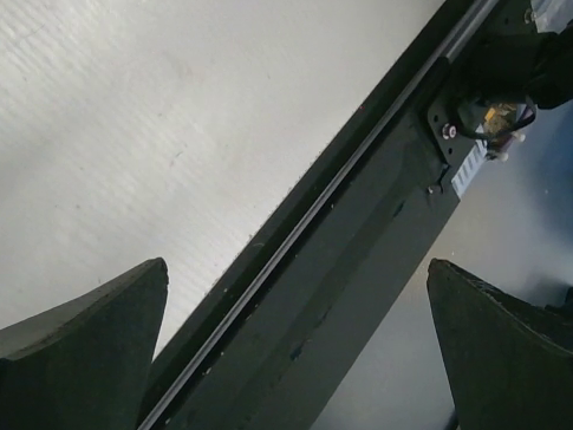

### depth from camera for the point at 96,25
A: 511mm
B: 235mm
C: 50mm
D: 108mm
B: 235mm

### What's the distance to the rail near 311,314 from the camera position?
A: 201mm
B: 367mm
B: 367mm

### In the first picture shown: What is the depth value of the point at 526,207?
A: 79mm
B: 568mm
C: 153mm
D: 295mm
B: 568mm

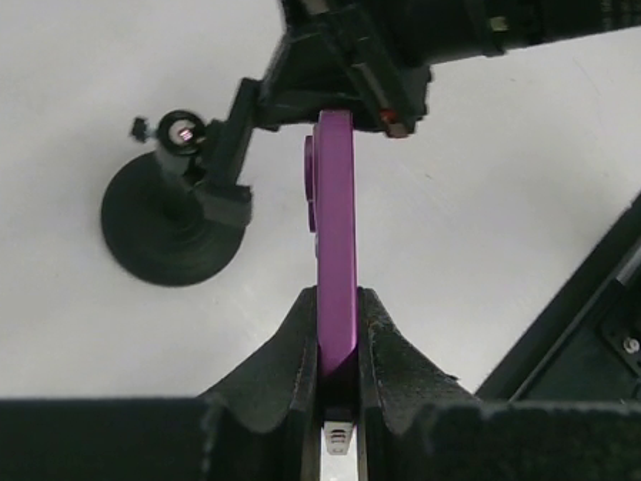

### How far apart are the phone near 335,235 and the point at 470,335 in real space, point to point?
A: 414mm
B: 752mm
A: 414mm

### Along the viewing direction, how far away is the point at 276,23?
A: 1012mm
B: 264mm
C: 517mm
C: 517mm

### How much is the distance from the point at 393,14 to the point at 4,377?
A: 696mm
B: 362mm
B: 362mm

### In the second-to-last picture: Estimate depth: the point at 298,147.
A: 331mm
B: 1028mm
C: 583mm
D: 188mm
A: 331mm

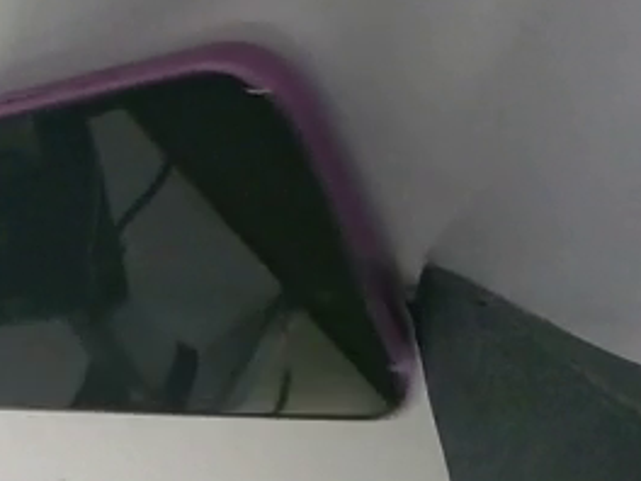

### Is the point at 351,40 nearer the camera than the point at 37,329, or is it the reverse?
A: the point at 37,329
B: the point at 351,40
B: the point at 351,40

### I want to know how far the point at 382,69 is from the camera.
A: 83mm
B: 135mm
B: 135mm

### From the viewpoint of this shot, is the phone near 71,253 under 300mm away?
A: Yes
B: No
A: Yes

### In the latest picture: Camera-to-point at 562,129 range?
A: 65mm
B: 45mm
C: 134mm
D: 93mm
C: 134mm

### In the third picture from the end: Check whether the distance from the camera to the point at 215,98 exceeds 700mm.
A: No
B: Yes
A: No

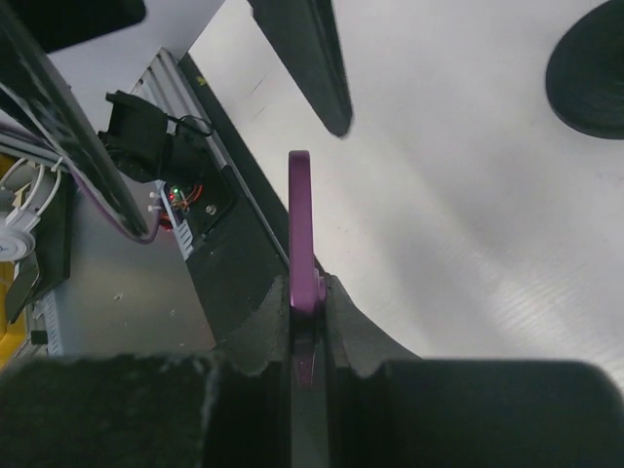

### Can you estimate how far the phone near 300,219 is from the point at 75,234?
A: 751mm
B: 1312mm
A: 751mm

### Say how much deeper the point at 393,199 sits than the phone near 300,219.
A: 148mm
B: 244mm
B: 244mm

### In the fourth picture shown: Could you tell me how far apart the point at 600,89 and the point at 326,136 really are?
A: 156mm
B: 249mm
B: 249mm

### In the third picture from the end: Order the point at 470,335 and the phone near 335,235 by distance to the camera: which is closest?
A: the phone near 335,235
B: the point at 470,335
A: the phone near 335,235

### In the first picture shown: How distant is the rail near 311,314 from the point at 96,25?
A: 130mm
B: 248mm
B: 248mm

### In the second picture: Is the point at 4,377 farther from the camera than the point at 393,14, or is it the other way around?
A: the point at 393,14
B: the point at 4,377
B: the point at 4,377

